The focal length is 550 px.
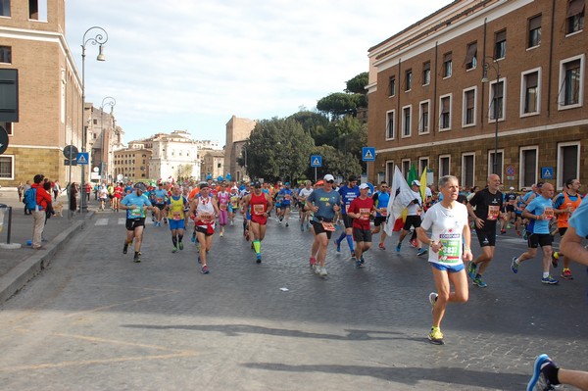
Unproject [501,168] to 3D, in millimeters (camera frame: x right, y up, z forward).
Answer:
(11315, 1498, 30094)

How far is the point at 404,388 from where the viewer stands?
14.3ft

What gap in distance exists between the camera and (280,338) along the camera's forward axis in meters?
5.73

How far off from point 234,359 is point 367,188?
669 cm

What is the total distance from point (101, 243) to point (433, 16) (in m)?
34.1

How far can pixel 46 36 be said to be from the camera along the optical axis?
43.1 meters

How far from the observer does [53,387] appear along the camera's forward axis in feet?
14.1

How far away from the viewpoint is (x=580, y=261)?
3.22m

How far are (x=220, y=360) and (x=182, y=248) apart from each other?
9.18 m

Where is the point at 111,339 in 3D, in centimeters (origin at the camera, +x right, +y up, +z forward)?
(-188, -148, 566)

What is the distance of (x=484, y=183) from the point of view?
103ft

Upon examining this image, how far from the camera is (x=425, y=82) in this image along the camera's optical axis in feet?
126

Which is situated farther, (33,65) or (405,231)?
(33,65)

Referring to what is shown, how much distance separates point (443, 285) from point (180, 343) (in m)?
2.76

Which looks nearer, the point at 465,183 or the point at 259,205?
the point at 259,205

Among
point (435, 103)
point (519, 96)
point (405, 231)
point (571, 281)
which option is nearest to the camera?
point (571, 281)

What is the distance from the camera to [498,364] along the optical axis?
499cm

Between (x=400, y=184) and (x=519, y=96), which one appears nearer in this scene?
(x=400, y=184)

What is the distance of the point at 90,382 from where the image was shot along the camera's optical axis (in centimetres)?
440

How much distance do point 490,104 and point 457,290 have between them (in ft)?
90.8

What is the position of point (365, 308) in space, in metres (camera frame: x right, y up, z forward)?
(0.94, -1.49, 7.27)

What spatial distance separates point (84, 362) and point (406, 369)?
2.85 meters

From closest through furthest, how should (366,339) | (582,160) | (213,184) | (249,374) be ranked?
(249,374) < (366,339) < (213,184) < (582,160)
